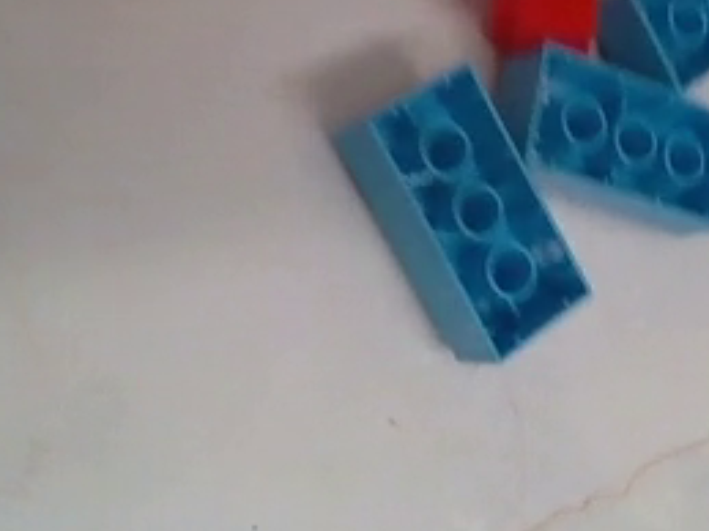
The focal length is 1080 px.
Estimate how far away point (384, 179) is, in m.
0.245
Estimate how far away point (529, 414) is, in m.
0.271
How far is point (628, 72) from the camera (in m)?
0.271
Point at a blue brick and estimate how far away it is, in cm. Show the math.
Location: (461, 209)
Edges: (399, 98), (530, 339)
Apparent size = √((530 − 399)² + (339 − 98)²) = 274 px
Physical size ≈ 6.3 cm
Distance from the camera = focal length × physical size / apparent size = 1080 × 6.3 / 274 = 24.8 cm
